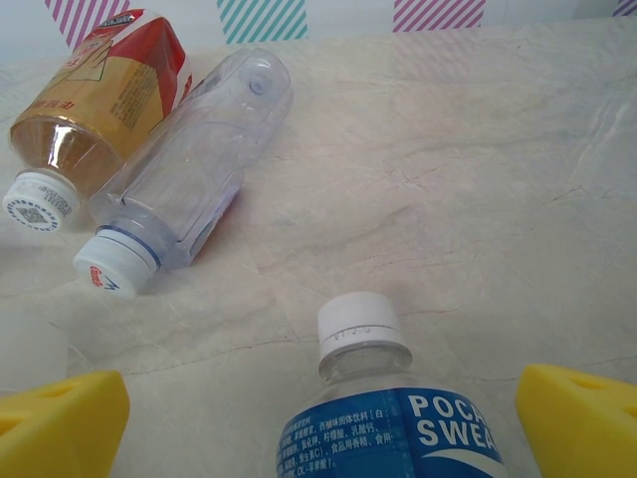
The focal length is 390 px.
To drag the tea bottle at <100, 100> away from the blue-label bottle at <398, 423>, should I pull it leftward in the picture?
yes

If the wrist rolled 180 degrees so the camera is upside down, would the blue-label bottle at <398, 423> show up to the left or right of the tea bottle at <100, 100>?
left

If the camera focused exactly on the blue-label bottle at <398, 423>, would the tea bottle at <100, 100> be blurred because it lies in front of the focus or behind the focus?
behind the focus

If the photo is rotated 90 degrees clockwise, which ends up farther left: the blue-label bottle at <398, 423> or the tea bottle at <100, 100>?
the blue-label bottle

